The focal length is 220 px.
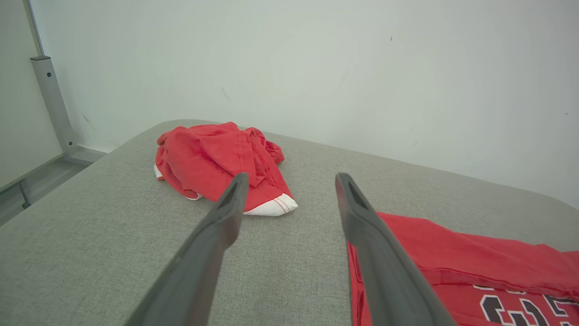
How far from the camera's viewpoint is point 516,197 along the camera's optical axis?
42.6 centimetres

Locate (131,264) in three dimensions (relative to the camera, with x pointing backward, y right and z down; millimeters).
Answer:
(-192, -138, 96)

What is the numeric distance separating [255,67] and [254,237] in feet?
1.513

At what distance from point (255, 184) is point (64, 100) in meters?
0.792

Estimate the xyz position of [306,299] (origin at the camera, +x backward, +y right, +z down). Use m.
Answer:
(-0.191, 0.018, 0.126)

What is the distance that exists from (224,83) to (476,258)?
60.6cm

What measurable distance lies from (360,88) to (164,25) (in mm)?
516

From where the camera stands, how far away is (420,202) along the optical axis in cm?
32.9

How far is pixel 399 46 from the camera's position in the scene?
511 mm

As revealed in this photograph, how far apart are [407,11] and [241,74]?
0.416m

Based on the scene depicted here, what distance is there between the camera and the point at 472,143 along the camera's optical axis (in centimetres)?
60.5

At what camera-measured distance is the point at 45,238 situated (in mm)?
200

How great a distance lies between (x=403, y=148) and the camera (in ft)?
2.075

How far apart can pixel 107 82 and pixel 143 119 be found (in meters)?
0.136

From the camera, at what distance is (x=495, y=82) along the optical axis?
52.3 centimetres

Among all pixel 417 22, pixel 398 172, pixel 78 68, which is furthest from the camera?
pixel 78 68

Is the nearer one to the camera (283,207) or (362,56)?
(283,207)

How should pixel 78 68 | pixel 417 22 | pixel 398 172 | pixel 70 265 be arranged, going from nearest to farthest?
1. pixel 70 265
2. pixel 398 172
3. pixel 417 22
4. pixel 78 68

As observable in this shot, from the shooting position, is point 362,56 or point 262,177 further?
point 362,56

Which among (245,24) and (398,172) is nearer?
(398,172)

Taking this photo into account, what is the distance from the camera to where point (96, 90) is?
63.2cm

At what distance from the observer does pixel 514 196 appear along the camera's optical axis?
432mm

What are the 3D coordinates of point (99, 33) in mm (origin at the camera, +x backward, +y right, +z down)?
(-559, -493, -326)
